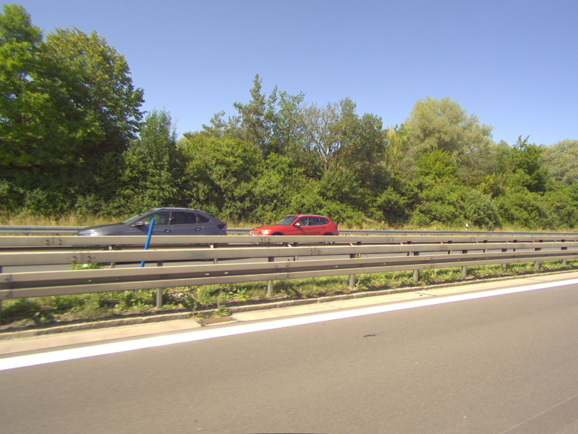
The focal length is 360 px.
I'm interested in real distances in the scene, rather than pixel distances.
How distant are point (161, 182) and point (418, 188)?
26.7 meters

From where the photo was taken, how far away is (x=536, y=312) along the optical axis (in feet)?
19.8

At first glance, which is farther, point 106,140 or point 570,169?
point 570,169

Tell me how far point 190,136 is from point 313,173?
11.4m

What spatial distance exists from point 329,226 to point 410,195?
22.7m

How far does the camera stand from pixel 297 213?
28.3 metres

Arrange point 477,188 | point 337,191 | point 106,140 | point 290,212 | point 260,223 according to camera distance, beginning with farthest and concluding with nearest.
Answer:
point 477,188
point 337,191
point 290,212
point 106,140
point 260,223

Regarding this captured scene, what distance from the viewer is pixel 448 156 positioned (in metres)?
46.5

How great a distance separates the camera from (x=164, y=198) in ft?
77.3

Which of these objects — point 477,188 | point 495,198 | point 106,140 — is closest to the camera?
point 106,140

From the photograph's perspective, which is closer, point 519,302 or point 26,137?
point 519,302

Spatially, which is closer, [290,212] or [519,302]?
[519,302]

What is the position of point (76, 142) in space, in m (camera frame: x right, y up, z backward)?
(-12.80, 4.31, -21.40)

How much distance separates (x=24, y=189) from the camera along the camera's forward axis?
19.2 metres

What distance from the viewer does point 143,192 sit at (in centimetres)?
2302

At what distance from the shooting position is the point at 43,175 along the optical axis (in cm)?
2060

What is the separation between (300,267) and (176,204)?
18.9 metres

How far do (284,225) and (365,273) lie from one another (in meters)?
4.27

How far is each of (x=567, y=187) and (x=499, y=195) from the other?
2628 cm

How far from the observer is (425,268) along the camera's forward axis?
29.9ft

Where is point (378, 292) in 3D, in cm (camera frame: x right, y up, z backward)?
(192, -156, -761)

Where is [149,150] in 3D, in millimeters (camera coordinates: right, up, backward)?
(-9045, 4108, -22993)

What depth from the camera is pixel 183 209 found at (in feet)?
78.2
